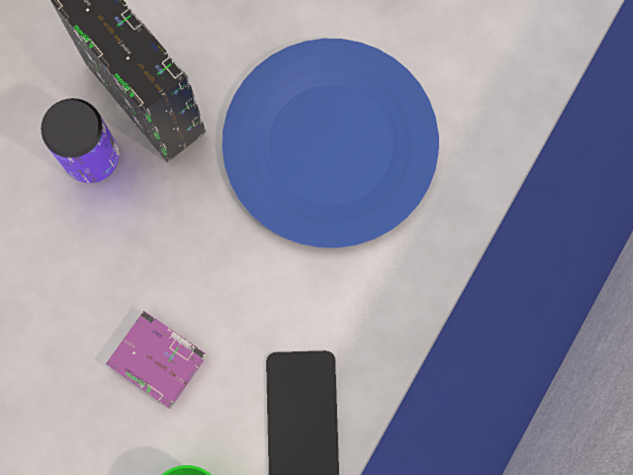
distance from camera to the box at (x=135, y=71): 1.31 metres.
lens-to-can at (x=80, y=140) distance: 1.38 metres.
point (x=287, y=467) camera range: 1.43 metres.
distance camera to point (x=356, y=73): 1.51 metres.
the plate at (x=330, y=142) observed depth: 1.50 metres.
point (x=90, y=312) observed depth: 1.47 metres.
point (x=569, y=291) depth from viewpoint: 2.15 metres.
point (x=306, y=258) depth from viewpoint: 1.48 metres.
